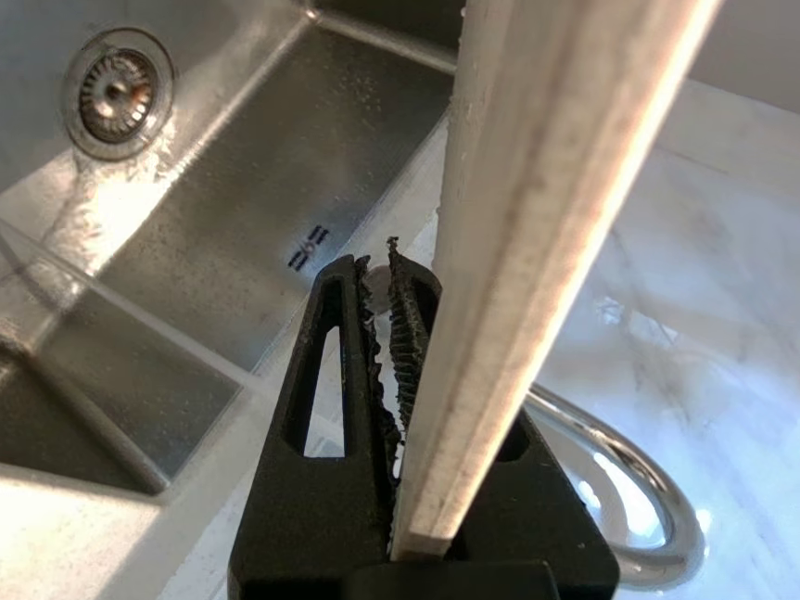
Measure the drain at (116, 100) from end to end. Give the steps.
Physical size ≈ 11.3 cm
Edge pixels: (113, 160), (121, 28)
Apparent size = √((121 − 113)² + (160 − 28)²) = 132 px
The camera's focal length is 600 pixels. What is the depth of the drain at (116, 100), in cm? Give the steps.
Depth = focal length × physical size ÷ apparent size = 600 × 11.3 ÷ 132 = 51.4 cm
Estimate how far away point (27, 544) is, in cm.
36.0
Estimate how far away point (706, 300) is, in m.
0.563
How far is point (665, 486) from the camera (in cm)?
42.3
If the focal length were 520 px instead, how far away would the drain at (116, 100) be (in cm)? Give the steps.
Depth = focal length × physical size ÷ apparent size = 520 × 11.3 ÷ 132 = 44.5 cm
